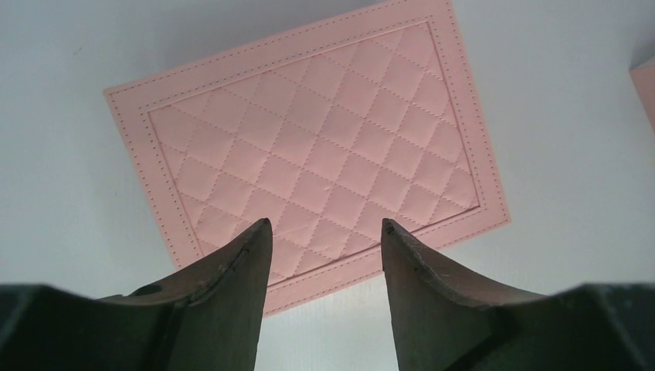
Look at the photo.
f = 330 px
Prompt: What's the range from the camera to point column 97, row 63?
Response: 28.8 cm.

Prompt: Let me know the depth of point column 56, row 165.
Response: 29.5 cm.

Prompt: i need the depth for point column 295, row 207
Response: 22.8 cm.

